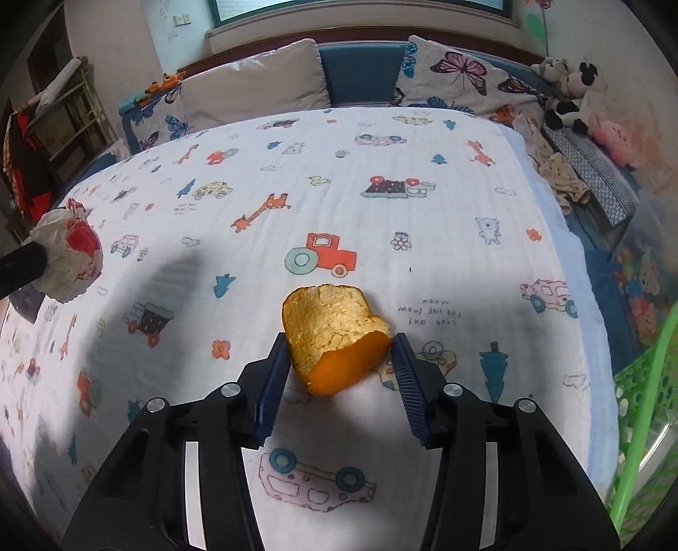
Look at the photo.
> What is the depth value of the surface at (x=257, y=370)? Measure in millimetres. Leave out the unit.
86
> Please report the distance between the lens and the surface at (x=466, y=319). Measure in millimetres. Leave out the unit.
128
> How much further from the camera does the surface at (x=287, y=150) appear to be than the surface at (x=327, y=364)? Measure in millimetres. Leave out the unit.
151
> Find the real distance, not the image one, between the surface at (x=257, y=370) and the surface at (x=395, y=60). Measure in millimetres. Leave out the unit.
1047
